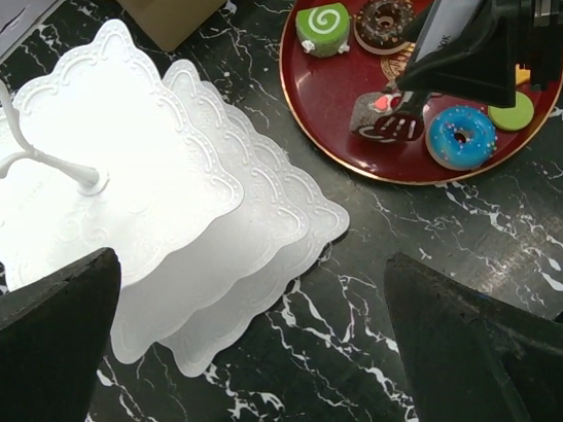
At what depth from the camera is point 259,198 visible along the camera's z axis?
36.9 centimetres

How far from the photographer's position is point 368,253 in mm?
491

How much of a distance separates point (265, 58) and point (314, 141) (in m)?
0.134

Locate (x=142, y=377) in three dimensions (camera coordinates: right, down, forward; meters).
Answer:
(-0.158, 0.188, 0.497)

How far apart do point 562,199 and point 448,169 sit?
0.121m

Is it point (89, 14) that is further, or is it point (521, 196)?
point (89, 14)

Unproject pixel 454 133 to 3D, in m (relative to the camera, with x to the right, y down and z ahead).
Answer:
(0.181, -0.082, 0.476)

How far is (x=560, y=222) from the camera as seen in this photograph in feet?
1.552

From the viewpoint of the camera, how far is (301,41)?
1.671ft

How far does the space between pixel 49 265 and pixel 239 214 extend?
160mm

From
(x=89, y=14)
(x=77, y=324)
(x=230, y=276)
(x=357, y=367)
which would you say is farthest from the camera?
(x=89, y=14)

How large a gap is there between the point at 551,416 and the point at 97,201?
0.251 m

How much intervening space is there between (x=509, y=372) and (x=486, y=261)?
0.435m

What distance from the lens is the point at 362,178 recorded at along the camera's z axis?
0.504 m

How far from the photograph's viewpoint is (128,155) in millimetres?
265

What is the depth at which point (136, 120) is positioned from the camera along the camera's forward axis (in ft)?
0.869

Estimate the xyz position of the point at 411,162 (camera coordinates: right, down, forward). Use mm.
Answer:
(142, -54, 496)

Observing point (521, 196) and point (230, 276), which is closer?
point (230, 276)

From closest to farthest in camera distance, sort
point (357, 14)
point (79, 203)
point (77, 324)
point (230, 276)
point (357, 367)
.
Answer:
1. point (77, 324)
2. point (79, 203)
3. point (230, 276)
4. point (357, 367)
5. point (357, 14)

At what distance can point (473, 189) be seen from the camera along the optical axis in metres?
0.488

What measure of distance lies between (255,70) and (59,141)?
31.8 centimetres

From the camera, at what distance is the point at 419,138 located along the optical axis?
0.499 metres

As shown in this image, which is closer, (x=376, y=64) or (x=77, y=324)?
(x=77, y=324)
